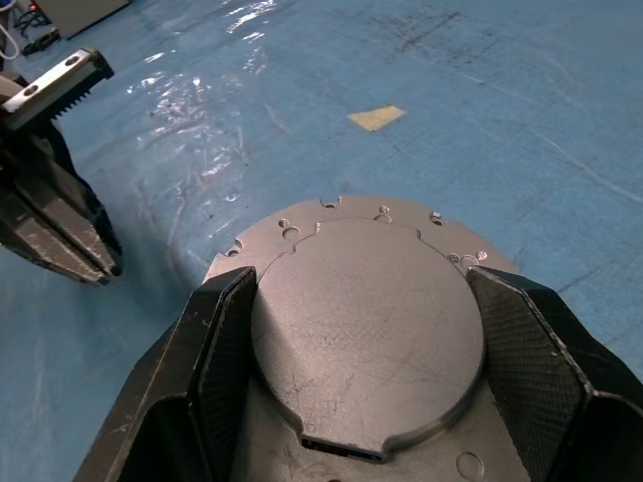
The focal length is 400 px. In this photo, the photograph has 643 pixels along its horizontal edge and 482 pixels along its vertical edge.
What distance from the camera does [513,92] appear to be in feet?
0.699

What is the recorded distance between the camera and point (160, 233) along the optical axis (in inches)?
9.39

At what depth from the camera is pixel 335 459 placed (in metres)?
0.075

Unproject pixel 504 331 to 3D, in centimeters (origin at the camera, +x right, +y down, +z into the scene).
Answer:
(3.9, 1.9, 8.2)

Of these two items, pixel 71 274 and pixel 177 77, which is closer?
pixel 71 274

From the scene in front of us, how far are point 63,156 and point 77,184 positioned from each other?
5.0 cm

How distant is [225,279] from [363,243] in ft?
0.118

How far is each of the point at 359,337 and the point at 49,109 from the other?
0.539 ft

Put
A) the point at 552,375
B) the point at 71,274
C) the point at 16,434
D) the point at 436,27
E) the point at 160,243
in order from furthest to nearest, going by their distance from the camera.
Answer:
1. the point at 436,27
2. the point at 160,243
3. the point at 16,434
4. the point at 71,274
5. the point at 552,375

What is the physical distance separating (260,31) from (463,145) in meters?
0.264

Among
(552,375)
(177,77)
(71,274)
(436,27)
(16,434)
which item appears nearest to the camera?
(552,375)

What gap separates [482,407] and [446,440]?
0.43 inches

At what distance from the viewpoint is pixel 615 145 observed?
0.568 ft

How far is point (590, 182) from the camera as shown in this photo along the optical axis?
0.166m

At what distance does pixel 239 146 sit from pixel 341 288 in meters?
0.197

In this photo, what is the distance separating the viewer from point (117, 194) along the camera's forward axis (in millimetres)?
281

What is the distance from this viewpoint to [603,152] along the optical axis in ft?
0.567

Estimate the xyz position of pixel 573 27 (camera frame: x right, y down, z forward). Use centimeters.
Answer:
(15.1, -12.6, 23.1)

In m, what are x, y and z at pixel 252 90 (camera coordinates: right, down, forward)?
(-0.050, -0.117, 0.307)

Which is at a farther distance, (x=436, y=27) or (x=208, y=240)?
(x=436, y=27)

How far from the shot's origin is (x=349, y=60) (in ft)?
0.947

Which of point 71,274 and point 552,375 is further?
point 71,274

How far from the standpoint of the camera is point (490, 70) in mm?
231
